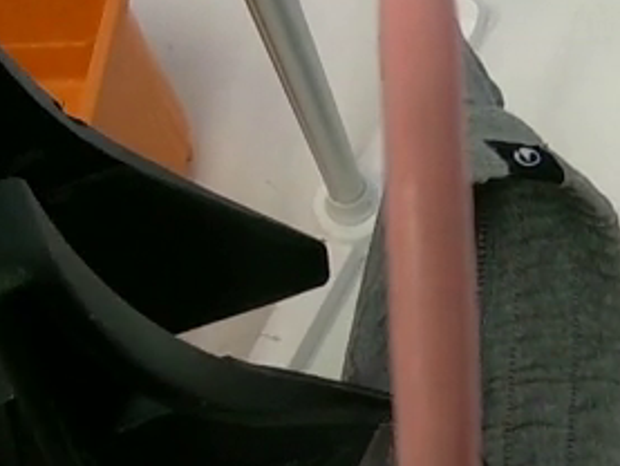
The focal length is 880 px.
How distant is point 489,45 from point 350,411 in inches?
20.98

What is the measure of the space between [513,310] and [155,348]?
0.108 meters

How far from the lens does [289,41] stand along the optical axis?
0.433m

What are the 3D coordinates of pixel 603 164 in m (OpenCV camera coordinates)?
(0.200, -0.047, 0.585)

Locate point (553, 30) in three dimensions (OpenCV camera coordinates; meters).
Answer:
(0.180, -0.149, 0.647)

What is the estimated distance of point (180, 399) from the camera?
136mm

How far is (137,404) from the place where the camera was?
13.5 cm

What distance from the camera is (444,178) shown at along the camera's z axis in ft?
0.253

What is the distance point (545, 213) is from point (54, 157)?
0.381 ft

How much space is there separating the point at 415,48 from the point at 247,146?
0.591 m

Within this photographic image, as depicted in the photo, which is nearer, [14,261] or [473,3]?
[14,261]

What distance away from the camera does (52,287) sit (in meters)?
0.116

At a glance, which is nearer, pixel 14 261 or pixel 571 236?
pixel 14 261

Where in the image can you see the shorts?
[571,368]

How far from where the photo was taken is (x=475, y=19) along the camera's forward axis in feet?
2.123

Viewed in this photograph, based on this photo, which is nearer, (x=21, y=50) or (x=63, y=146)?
(x=63, y=146)

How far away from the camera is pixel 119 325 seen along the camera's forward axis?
0.129m

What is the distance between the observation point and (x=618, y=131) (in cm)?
59.4
